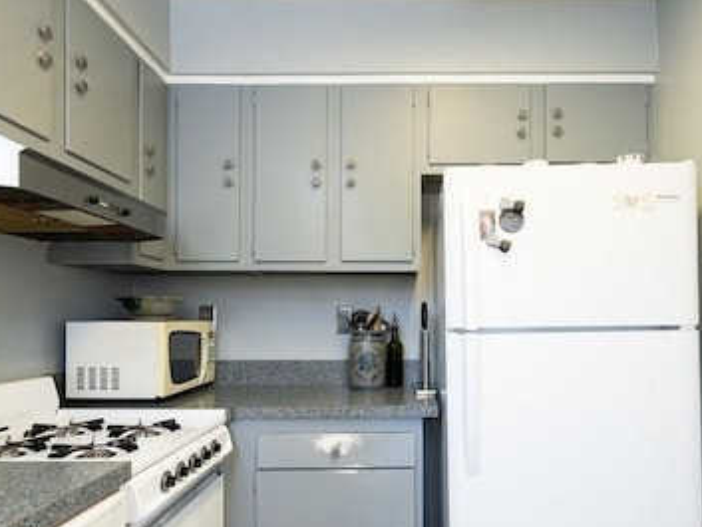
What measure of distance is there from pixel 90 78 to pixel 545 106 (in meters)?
1.65

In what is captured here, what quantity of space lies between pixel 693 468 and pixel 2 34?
2170 mm

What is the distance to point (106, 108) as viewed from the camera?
74.9 inches

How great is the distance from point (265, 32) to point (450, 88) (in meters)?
0.78

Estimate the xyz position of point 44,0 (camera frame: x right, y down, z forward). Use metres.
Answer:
(-0.80, -0.68, 1.62)

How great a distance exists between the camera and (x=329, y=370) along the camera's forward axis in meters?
2.54

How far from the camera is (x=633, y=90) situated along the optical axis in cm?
226

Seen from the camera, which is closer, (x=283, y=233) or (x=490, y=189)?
(x=490, y=189)

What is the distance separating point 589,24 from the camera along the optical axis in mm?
2286

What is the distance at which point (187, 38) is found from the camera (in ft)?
7.89

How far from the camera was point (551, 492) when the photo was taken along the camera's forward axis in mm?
1573

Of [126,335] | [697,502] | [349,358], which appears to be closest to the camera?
[697,502]

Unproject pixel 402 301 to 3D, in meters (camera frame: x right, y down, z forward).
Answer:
(0.25, 0.19, 2.56)

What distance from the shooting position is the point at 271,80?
238 centimetres

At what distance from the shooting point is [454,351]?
1.67 metres

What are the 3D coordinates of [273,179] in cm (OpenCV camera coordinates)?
(-30, -33, 234)

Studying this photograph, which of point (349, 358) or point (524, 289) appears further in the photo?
point (349, 358)

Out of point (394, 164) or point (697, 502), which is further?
point (394, 164)

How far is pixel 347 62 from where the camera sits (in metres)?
2.34

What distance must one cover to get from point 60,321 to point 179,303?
448 mm

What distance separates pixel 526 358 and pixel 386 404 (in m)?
0.54

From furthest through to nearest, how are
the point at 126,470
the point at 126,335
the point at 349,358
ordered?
the point at 349,358 → the point at 126,335 → the point at 126,470

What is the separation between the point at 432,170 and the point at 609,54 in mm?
842
